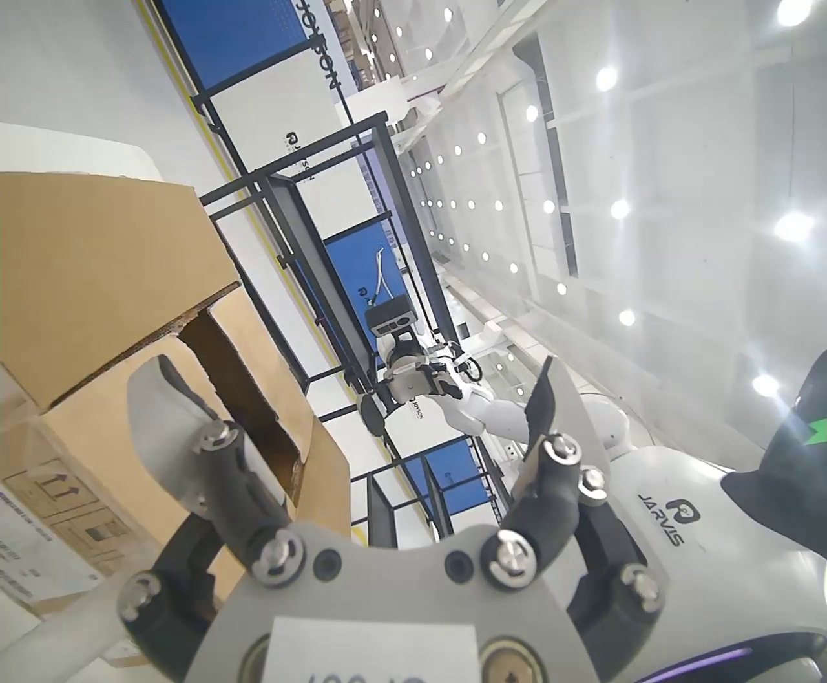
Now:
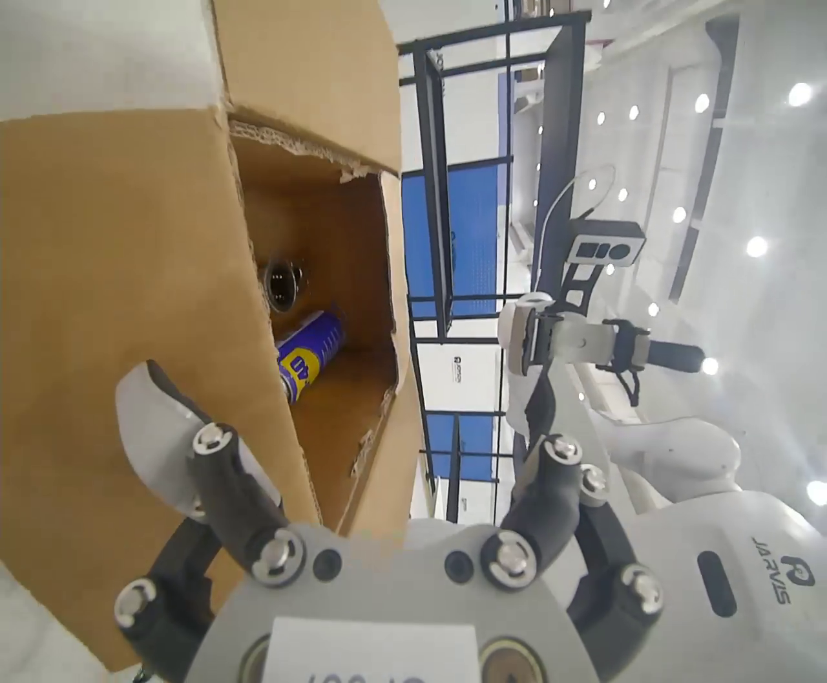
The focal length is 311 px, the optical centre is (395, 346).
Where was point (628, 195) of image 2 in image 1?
[503, 204]
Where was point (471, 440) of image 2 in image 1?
[456, 465]
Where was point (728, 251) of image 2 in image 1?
[598, 222]
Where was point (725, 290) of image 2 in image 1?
[609, 253]
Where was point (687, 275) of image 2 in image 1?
[575, 251]
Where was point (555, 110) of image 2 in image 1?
[393, 185]
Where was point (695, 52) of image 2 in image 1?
[512, 74]
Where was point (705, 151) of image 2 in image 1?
[549, 150]
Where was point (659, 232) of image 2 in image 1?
[539, 225]
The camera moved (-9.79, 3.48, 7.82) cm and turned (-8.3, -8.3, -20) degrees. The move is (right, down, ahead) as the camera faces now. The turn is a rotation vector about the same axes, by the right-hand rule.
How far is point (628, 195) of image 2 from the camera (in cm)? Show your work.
Match in image 1: (503, 204)
Lens distortion: too large to triangulate
Depth by eye ~ 488.5 cm
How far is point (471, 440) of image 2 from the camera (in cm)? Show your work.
Match in image 1: (456, 465)
Lens distortion: small
With the camera's turn undone = (456, 465) rotated by (8.3, 8.3, 20) degrees = (463, 440)
Parallax in x = 463 - 471 = -8 px, too small to triangulate
Depth by eye ~ 387.1 cm
